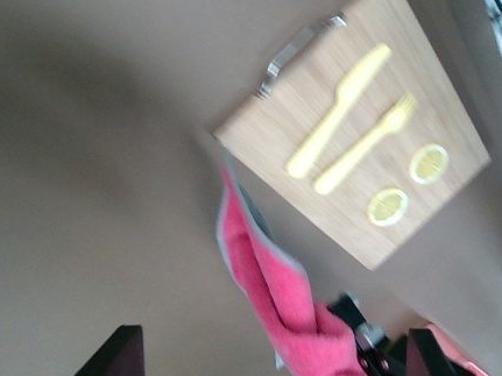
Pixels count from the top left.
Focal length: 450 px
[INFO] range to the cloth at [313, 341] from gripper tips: 8 inches
